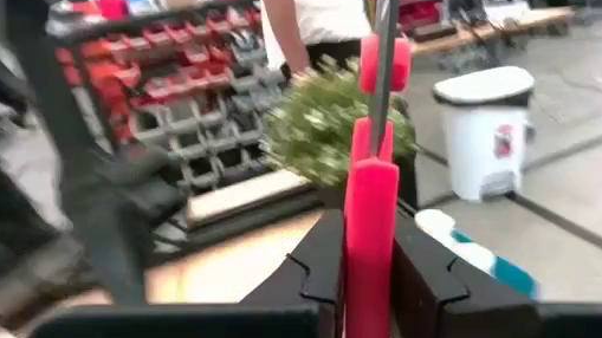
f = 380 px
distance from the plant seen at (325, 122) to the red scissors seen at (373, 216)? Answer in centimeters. 35.1 cm
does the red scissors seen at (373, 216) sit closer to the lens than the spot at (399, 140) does yes
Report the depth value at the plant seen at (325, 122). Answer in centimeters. 42.5 cm
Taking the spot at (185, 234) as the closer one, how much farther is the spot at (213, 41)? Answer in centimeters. 111.8 cm
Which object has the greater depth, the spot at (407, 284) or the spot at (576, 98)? the spot at (576, 98)
